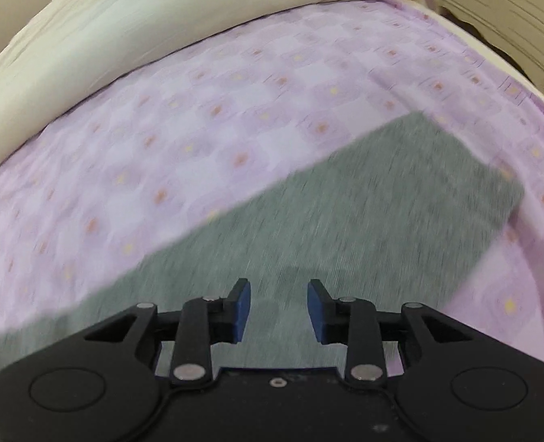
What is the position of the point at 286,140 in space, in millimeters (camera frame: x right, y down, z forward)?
(14, -73, 268)

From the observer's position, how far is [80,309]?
0.702 feet

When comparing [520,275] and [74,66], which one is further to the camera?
[74,66]

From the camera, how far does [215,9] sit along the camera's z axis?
0.365m

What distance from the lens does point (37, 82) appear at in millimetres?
328

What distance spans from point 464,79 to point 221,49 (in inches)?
13.00

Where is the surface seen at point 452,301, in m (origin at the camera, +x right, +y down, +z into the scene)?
(0.123, 0.056, 0.173)

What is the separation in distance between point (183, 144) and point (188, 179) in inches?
1.86

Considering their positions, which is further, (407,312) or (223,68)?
(223,68)

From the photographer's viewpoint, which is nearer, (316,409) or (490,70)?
(316,409)

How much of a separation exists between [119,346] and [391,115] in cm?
28.9

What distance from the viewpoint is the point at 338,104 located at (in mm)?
284

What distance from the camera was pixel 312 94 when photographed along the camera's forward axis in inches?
11.69

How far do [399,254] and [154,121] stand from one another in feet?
0.957

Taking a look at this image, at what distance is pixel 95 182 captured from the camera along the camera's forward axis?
11.28 inches

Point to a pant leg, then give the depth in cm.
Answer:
[373, 205], 21.8 cm

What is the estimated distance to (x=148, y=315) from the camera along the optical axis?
0.265 feet

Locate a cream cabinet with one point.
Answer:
[534,7]

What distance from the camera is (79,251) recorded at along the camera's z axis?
246 millimetres

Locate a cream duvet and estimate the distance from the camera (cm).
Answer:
(130, 28), 34.4 cm
